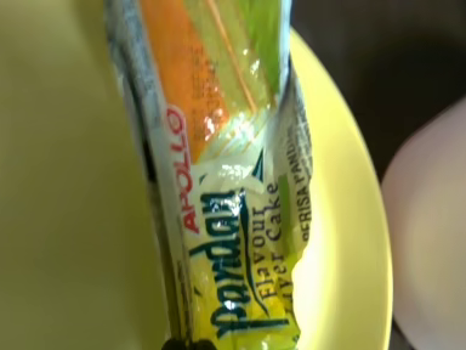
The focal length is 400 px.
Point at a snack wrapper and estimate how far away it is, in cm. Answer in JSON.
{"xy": [198, 49], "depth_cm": 9.4}
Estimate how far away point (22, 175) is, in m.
0.111
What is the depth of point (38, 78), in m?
0.115
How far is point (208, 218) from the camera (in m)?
0.099
